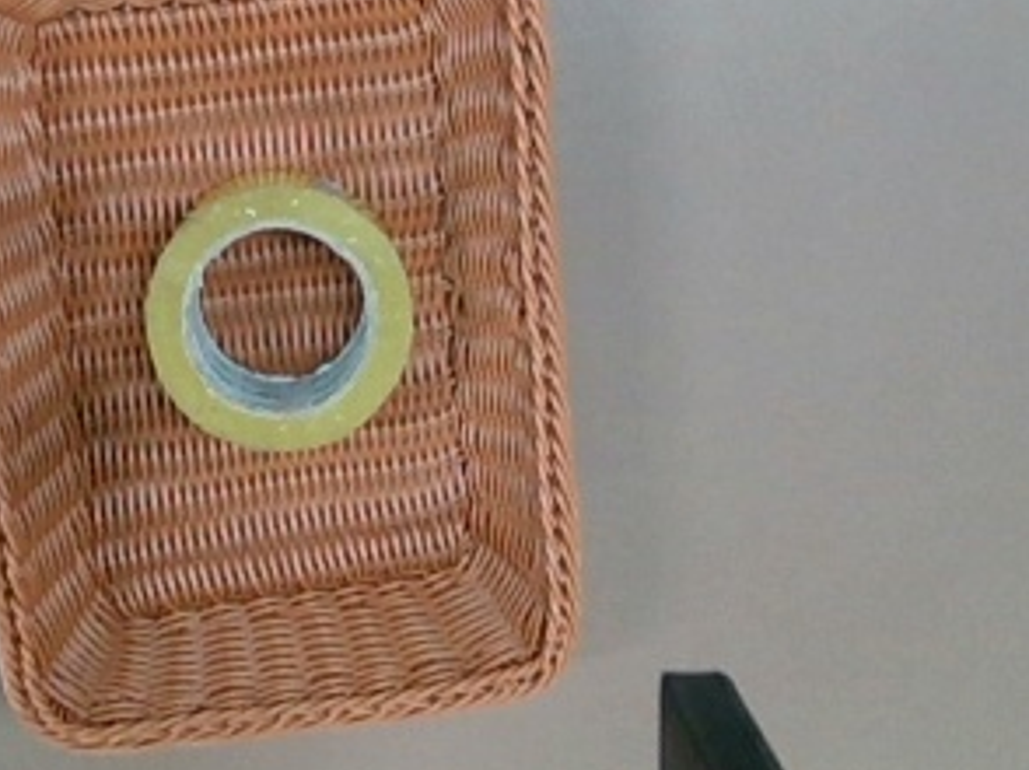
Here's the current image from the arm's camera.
(1) Which is the shorter object by length in real life, the basket seen at [190, 586] or the tape?
Solution: the tape
(2) Up or down in the image: which way must the basket seen at [190, 586] move to reach the tape?
Solution: up
(3) To be centred horizontally in the shot, must the basket seen at [190, 586] move to the right or to the left?
Solution: right
(4) To be centred horizontally in the shot, must the tape move to the right or to the left?
Solution: right
